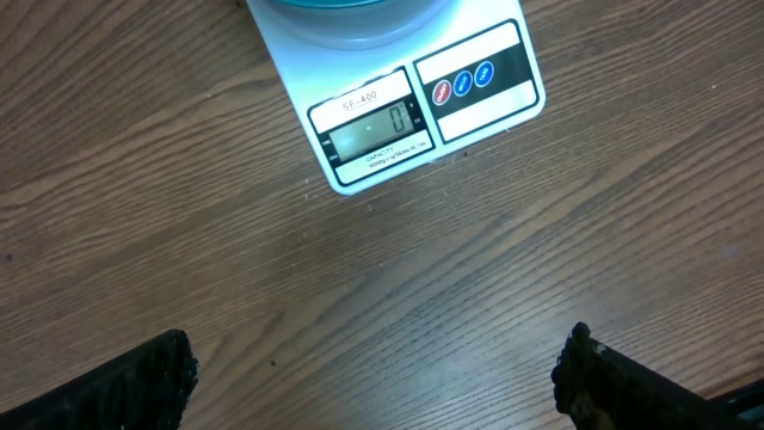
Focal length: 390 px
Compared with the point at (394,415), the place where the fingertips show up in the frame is higher.
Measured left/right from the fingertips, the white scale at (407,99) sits 0.6 in right.
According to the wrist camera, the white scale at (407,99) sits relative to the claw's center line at 1.2 in up.
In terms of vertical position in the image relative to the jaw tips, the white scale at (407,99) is further up.
